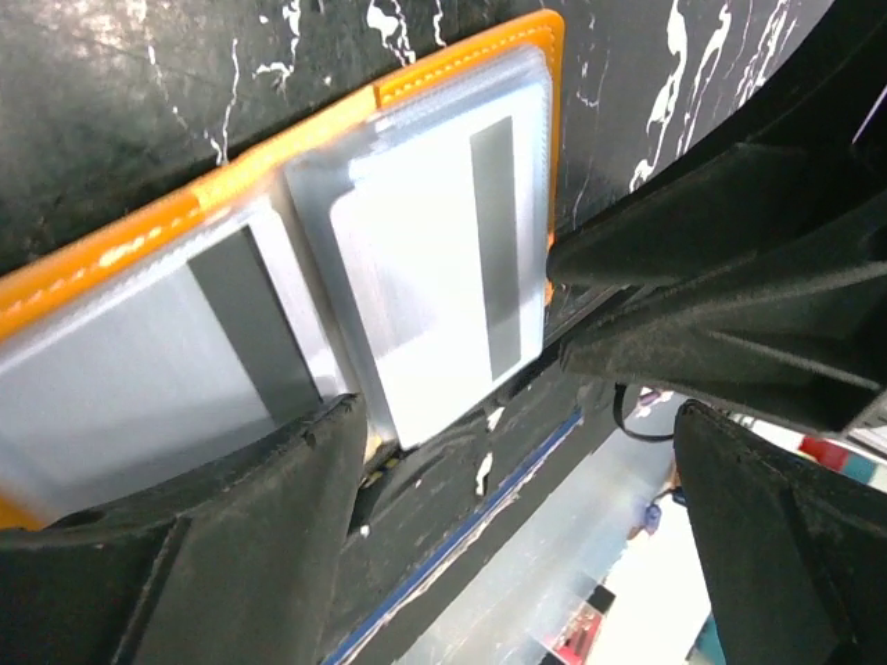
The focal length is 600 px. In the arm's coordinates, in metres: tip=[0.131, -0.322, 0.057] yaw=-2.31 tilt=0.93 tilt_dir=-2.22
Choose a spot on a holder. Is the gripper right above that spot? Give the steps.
Holder: at (118, 250)
Going straight down, the gripper lands at: (437, 360)
Offset right in the picture ≈ -0.050 m
Offset up in the picture ≈ 0.062 m
Picture right, in the arm's axes = (cos(yaw), sin(yaw)) = (cos(-2.31), sin(-2.31)) = (-0.674, -0.739)
Picture up, in the arm's axes = (-sin(yaw), cos(yaw)) = (0.739, -0.674)
Move = offset right × picture right + offset up × picture up = -0.050 × (-0.674, -0.739) + 0.062 × (0.739, -0.674) = (0.080, -0.005) m
Target = tip + move = (0.131, -0.322) + (0.080, -0.005) = (0.211, -0.327) m
Length of the move = √(0.080² + (-0.005)²) = 0.080 m
Lined up (within 0.02 m)? 0.080 ≥ 0.02, so no
